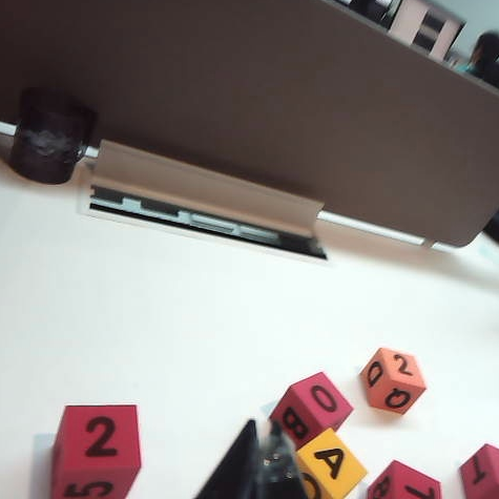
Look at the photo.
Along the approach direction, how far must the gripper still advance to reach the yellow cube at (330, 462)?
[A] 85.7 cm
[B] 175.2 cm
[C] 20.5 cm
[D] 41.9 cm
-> C
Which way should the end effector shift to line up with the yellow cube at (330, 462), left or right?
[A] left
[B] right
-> B
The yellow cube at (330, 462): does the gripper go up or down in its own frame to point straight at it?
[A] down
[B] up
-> A
